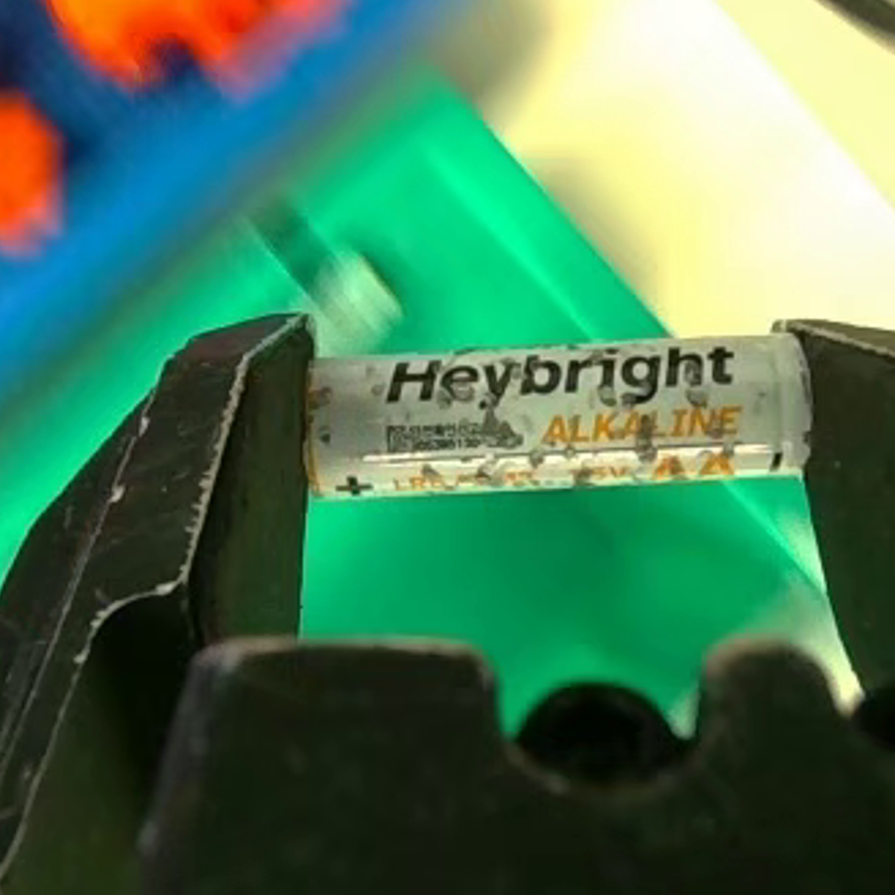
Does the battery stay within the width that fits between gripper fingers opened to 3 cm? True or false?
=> True
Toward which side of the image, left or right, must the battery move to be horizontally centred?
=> Left
